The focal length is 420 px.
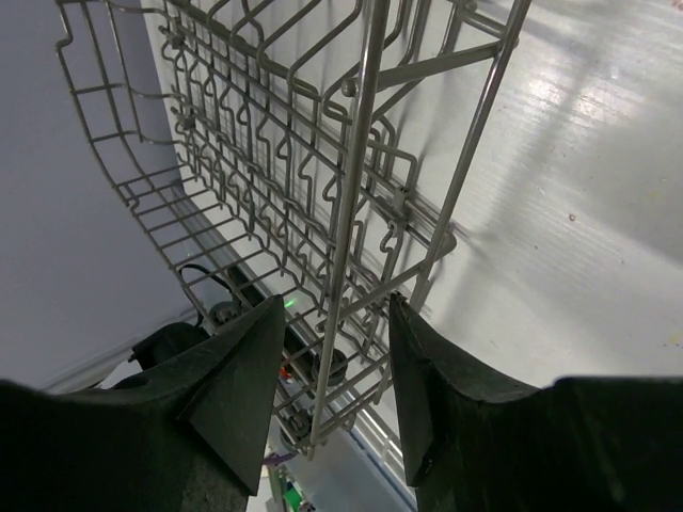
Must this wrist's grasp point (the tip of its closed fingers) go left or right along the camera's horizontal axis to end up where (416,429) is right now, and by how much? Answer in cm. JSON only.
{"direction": "right", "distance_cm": 1.9}

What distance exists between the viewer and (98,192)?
58.7cm

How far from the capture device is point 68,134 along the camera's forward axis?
20.51 inches

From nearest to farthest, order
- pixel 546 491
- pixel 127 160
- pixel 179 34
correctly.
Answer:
pixel 546 491 → pixel 179 34 → pixel 127 160

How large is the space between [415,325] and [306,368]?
0.364m

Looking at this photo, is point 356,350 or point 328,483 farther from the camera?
point 328,483

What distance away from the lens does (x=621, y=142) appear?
140 mm

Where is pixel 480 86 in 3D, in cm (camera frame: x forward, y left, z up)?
(17.2, -5.4, 6.9)

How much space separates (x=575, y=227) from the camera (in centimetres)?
16.5

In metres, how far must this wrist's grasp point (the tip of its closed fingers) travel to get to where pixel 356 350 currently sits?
0.211

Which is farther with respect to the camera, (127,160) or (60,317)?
(60,317)

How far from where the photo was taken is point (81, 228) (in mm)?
602

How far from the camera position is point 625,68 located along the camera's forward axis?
0.428 feet

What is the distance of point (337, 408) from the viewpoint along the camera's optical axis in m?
0.438

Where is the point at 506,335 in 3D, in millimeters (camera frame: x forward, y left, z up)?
(217, -81, -42)

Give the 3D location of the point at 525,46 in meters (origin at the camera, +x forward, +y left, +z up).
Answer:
(0.152, -0.064, 0.076)

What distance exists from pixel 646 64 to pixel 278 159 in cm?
25.8

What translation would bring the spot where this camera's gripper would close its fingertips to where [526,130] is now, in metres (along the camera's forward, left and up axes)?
(0.016, -0.075, 0.067)

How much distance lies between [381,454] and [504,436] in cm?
41.6

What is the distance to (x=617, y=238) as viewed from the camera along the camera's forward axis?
0.503 feet

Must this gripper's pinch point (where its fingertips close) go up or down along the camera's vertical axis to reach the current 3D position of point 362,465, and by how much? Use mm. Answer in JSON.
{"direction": "down", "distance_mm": 223}

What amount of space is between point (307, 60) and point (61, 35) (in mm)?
379

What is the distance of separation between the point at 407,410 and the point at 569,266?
113 mm

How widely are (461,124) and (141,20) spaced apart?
46.6 cm

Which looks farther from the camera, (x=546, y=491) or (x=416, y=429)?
(x=416, y=429)

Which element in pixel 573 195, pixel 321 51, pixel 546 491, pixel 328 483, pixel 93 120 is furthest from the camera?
pixel 328 483

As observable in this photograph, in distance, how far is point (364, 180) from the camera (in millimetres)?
260
